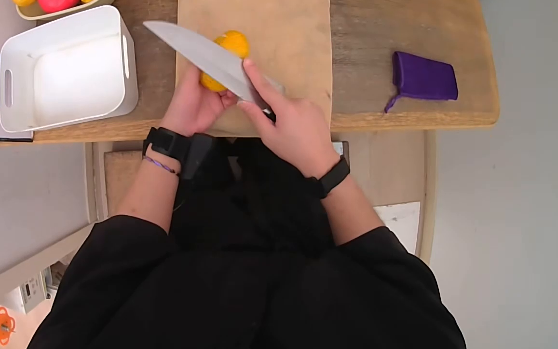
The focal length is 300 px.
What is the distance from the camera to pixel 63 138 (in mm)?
422

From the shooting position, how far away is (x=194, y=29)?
42.8 centimetres

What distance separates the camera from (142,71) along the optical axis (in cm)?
44.2

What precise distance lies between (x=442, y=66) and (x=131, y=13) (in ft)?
2.03

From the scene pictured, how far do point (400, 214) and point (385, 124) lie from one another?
1.08 metres

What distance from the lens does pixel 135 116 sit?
0.45 m

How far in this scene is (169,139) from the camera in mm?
382

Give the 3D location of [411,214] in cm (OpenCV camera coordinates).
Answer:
(73.3, 22.9, 149.5)

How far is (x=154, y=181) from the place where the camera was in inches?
14.83

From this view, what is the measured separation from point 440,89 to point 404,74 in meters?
0.09

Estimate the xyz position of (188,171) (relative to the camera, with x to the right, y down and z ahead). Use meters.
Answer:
(-0.125, -0.004, 0.401)

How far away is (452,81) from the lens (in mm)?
516

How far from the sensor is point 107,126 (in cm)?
45.0

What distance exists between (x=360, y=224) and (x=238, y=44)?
287 millimetres

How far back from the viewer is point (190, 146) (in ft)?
1.31

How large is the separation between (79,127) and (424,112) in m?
0.66

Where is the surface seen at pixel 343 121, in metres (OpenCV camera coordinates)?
(0.116, -0.091, 0.515)

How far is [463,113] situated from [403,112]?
18.3 centimetres
